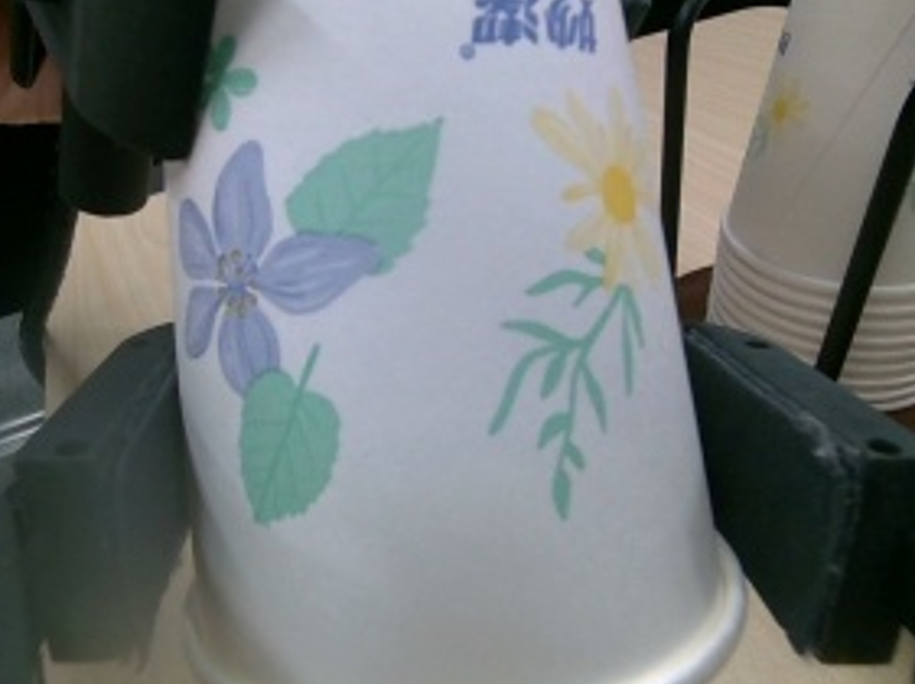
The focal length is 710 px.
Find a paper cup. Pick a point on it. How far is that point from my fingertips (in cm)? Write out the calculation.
Where the fingertips would meet: at (435, 363), depth ≈ 11.2 cm
Paper cup: at (464, 558), depth ≈ 6.3 cm
Forward = object depth − fingertip depth = 6.3 − 11.2 = -4.9 cm
Right of the fingertips ≈ -0.1 cm
Down from the fingertips ≈ 1.5 cm
Distance = √(forward² + right² + down²) = √((-4.9)² + (-0.1)² + 1.5²) = 5.1 cm
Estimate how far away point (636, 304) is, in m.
0.07
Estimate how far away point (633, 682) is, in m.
0.07
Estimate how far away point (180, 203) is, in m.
0.07
